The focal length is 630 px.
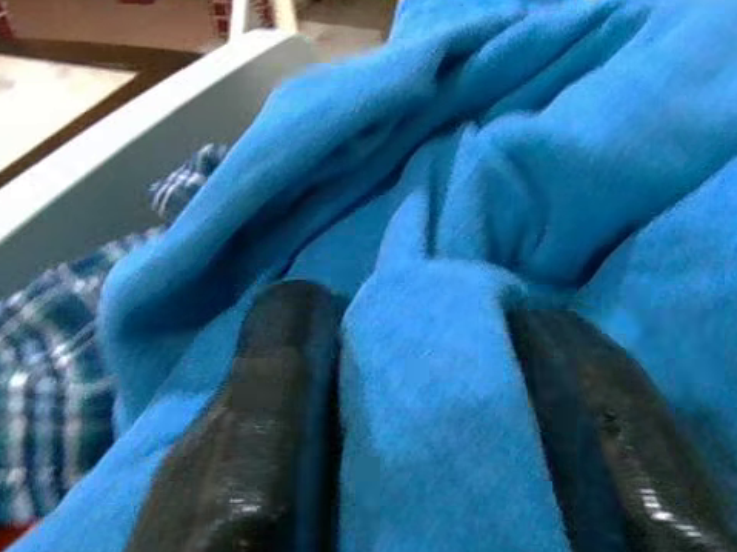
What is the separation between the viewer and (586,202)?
0.329ft

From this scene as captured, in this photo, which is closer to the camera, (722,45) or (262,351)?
(262,351)

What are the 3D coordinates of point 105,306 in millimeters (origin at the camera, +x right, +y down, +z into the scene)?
(-48, 6, 115)

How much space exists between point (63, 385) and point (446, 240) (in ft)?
0.297

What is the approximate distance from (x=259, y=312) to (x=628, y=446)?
0.049m

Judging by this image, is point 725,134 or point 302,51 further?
point 302,51

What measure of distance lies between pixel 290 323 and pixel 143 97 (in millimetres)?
261

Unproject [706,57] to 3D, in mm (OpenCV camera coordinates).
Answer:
(57, -37, 103)

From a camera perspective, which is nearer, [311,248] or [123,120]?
[311,248]

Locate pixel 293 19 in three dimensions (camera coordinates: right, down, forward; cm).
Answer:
(-13.2, -45.0, 109.7)

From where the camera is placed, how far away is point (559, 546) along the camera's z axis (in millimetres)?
61

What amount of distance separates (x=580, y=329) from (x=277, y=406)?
0.041 meters

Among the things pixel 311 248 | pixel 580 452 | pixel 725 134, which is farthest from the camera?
pixel 311 248

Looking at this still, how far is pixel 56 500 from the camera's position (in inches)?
5.12

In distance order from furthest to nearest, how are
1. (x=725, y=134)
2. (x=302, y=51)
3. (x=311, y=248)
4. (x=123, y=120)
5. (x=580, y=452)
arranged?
(x=302, y=51) → (x=123, y=120) → (x=311, y=248) → (x=725, y=134) → (x=580, y=452)

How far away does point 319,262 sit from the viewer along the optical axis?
0.116m

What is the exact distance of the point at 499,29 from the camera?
0.402ft

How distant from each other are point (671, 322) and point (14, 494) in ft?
0.426

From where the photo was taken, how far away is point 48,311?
14.9 centimetres

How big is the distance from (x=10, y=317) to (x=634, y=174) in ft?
0.454

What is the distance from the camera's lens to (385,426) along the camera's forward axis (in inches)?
2.74

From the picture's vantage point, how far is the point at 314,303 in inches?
3.40

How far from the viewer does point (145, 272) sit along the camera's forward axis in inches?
4.37
